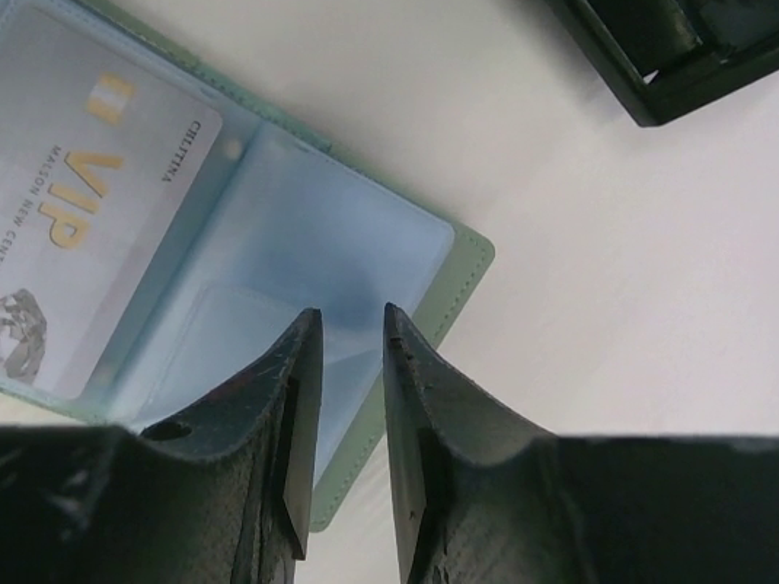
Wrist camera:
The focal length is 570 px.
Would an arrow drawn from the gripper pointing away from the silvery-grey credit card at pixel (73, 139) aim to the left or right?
Right.
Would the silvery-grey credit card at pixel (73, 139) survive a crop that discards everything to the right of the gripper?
Yes.
